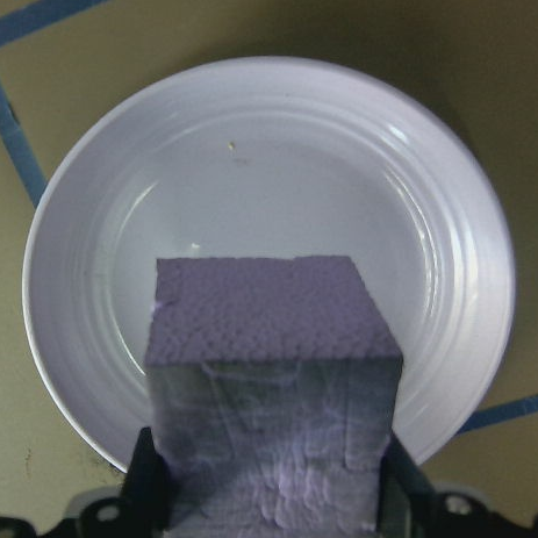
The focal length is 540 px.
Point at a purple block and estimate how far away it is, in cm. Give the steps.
Location: (271, 381)
Edges: (150, 396), (395, 396)
Size in the image = 395 - 150 = 245 px
Real size ≈ 5.5 cm
Depth = focal length * real size / size in the image = 540 * 5.5 / 245 = 12.1 cm
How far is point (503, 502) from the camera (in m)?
0.275
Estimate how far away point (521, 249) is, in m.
0.235
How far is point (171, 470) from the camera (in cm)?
12.7
